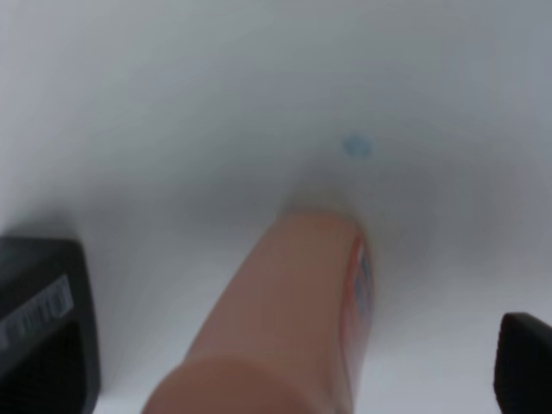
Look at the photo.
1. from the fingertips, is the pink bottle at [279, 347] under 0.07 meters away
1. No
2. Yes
2
